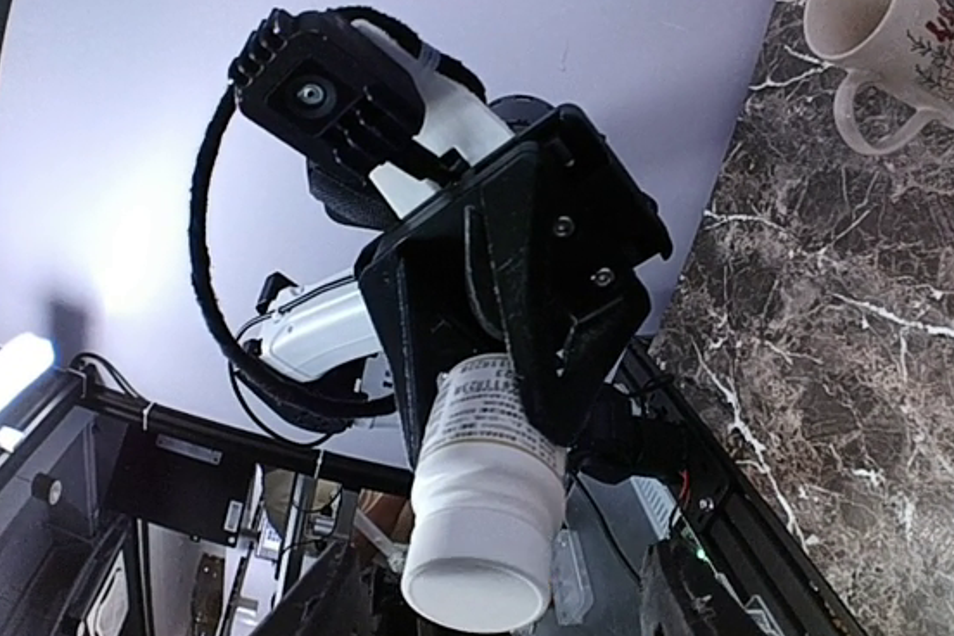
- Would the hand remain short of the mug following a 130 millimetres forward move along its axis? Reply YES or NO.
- YES
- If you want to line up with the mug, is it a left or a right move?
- right
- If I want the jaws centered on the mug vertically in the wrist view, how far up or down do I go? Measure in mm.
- up 73 millimetres
